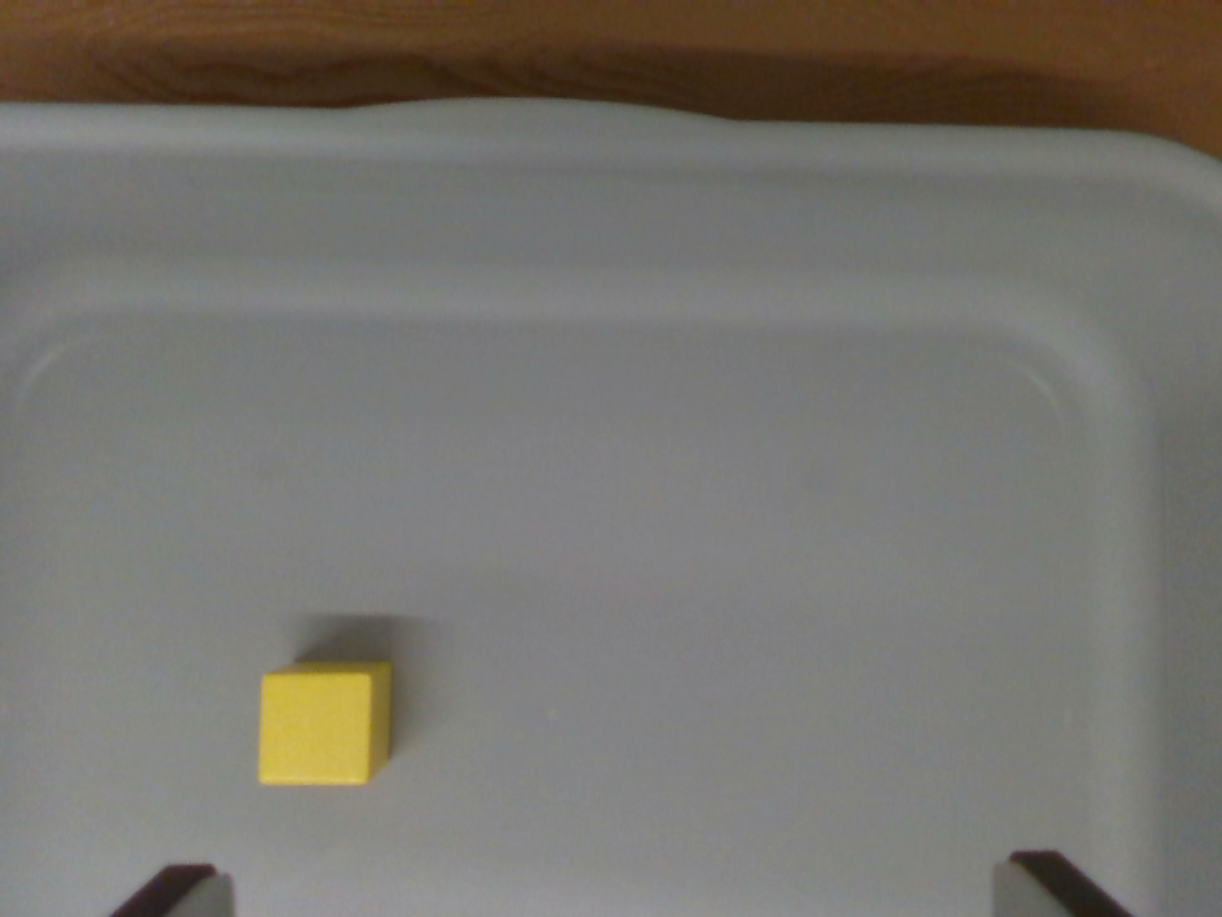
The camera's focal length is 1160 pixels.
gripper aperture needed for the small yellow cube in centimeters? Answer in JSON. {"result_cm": 5.4}
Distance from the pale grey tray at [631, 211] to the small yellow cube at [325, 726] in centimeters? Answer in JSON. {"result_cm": 25.2}
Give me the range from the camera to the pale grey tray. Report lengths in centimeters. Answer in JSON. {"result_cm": 51.4}
